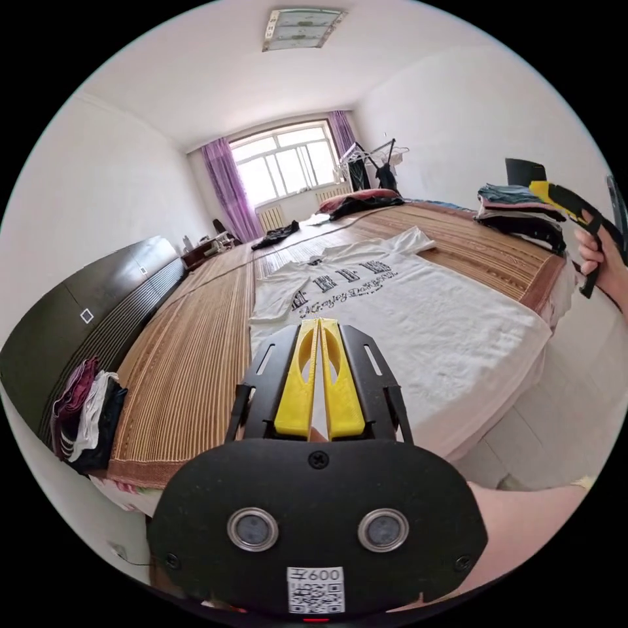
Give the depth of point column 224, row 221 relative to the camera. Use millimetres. 5347 mm
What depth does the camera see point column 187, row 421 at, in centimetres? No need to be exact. 50 cm
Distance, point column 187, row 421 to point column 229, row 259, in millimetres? 2243 mm
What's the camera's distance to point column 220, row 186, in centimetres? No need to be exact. 476 cm
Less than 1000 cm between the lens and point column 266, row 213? yes
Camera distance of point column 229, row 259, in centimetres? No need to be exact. 226 cm
